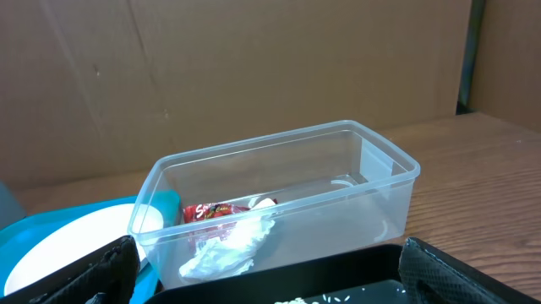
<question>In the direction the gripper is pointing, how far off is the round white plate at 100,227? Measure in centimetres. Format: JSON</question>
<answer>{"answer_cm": 26.0}</answer>
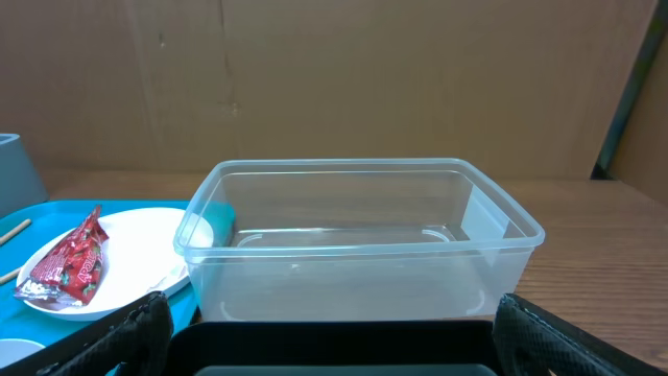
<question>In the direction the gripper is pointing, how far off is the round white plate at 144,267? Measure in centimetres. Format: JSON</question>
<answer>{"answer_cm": 23.2}</answer>
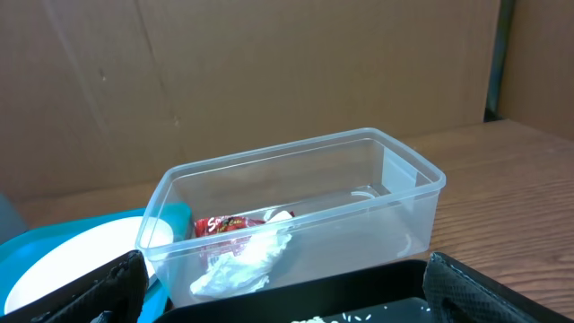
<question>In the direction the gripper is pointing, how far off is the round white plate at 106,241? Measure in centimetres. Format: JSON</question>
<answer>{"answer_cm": 26.0}</answer>
